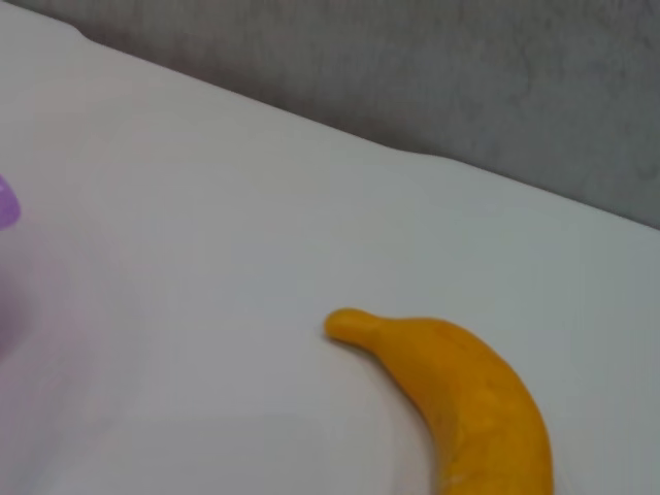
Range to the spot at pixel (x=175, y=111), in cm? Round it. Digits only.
51

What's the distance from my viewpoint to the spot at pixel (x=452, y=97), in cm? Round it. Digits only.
53

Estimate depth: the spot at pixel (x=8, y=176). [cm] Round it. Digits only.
37

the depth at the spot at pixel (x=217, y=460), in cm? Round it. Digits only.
24

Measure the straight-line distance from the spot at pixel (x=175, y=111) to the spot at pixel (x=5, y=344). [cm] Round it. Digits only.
29

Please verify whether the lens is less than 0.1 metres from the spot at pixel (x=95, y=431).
No.

